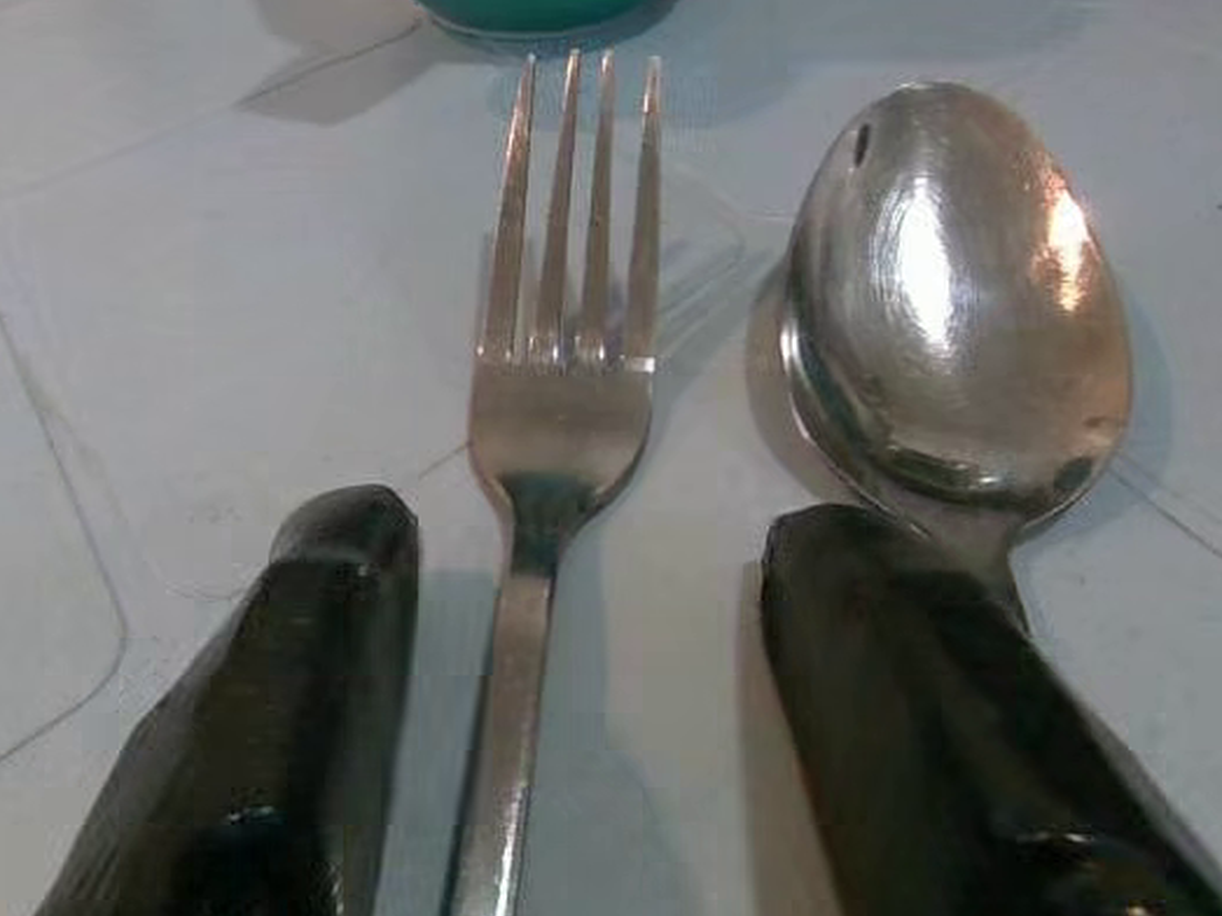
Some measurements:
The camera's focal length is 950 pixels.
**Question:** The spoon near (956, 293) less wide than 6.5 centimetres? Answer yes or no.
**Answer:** Yes.

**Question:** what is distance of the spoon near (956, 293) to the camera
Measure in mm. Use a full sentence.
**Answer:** Relative to the camera, the spoon near (956, 293) sits at a depth of 111 millimetres.

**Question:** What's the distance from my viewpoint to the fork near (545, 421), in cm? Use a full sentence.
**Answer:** The z-distance from the camera to the fork near (545, 421) is 12.4 centimetres.

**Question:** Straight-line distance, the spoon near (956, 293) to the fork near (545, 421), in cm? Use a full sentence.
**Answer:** The Euclidean distance from the spoon near (956, 293) to the fork near (545, 421) measures 5.1 centimetres.

